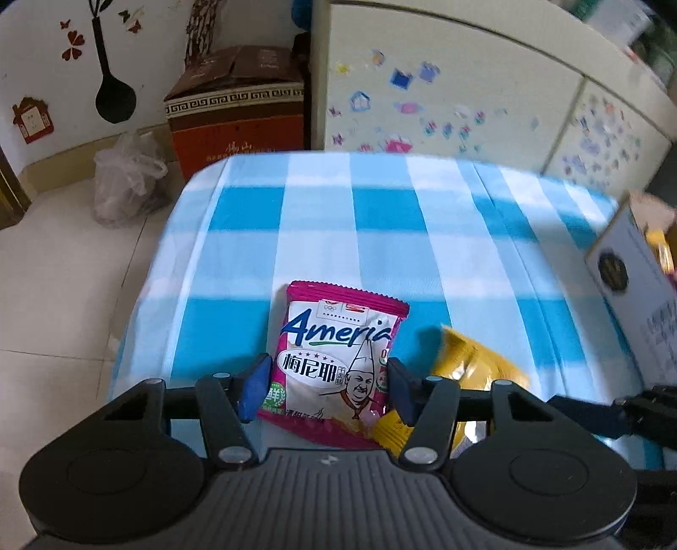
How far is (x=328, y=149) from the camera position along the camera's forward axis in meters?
0.27

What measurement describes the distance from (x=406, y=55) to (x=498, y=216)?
0.513ft

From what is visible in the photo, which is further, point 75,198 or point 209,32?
point 75,198

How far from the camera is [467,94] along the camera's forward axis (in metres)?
0.22

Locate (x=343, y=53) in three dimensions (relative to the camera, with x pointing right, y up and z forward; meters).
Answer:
(0.012, 0.184, 0.196)

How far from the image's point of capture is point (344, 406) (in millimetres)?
126

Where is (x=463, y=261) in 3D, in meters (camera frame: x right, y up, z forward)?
(0.095, 0.019, 0.206)

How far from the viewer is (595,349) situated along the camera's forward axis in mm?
166

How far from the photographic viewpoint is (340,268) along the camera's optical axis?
7.79 inches

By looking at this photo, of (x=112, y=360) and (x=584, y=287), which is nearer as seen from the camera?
(x=584, y=287)

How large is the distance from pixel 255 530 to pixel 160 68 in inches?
31.91

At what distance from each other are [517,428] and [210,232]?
214 millimetres

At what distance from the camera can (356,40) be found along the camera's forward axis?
7.33 inches

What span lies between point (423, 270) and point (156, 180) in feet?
1.91

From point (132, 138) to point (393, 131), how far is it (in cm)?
53.2

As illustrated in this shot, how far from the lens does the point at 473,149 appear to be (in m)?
0.27

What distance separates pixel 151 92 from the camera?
0.56 m

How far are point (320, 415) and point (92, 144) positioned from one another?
3.058 ft

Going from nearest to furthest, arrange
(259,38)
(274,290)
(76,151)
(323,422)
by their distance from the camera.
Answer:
(323,422), (274,290), (259,38), (76,151)

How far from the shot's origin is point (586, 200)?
28.0 cm

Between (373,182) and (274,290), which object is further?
(373,182)

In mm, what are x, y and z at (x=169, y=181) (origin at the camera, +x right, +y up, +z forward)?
(-378, 254, 647)

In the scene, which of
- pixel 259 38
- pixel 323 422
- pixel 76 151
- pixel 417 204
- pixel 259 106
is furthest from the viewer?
pixel 76 151
